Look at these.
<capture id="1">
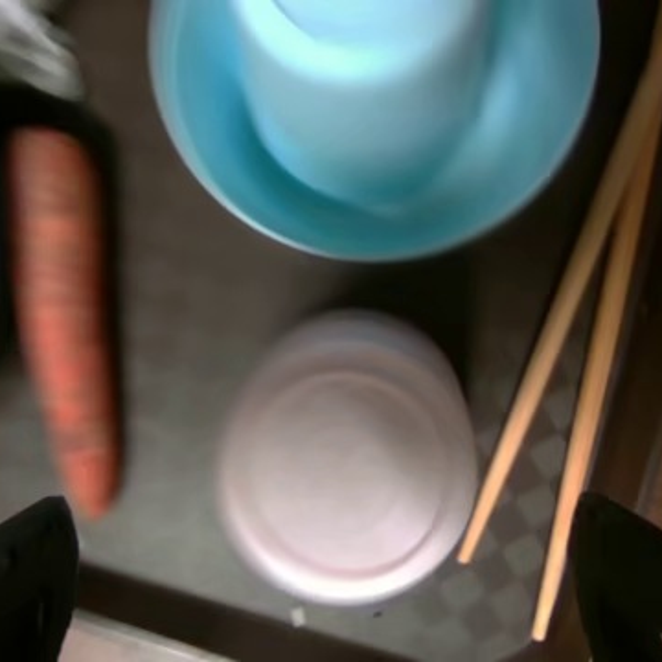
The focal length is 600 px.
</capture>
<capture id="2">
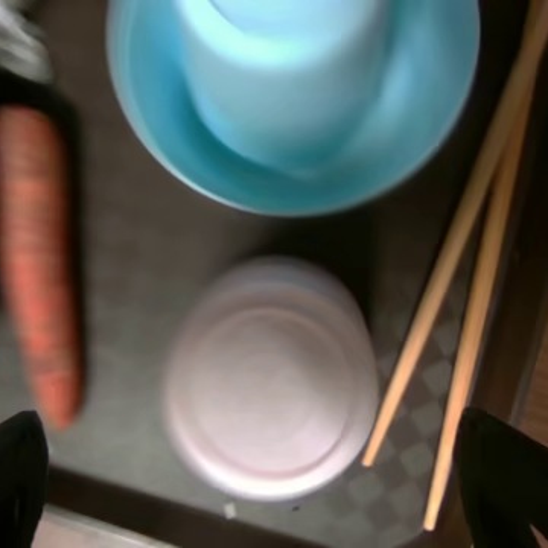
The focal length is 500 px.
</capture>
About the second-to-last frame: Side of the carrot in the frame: left.
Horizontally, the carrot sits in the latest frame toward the left.
